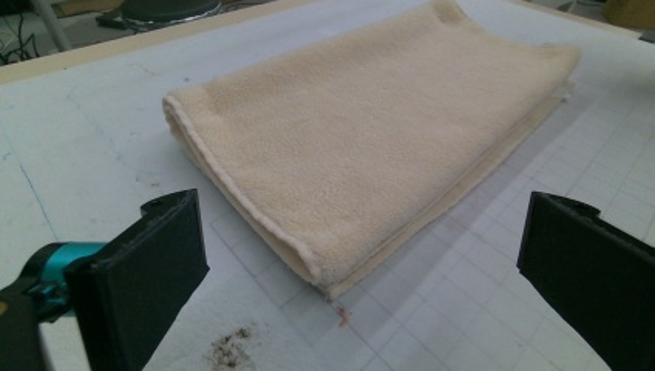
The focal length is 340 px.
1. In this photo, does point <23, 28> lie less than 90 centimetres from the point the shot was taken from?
no
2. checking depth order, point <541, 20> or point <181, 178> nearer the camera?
point <181, 178>
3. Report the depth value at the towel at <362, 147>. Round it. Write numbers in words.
twenty-three centimetres
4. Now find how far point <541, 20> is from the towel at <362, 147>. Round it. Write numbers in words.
forty-four centimetres
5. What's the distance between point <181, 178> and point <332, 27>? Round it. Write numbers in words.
thirty centimetres
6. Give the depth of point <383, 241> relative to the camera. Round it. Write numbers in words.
eighteen centimetres
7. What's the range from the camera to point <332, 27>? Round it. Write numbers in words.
forty-three centimetres
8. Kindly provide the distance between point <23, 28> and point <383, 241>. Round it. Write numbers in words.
two hundred thirty-seven centimetres
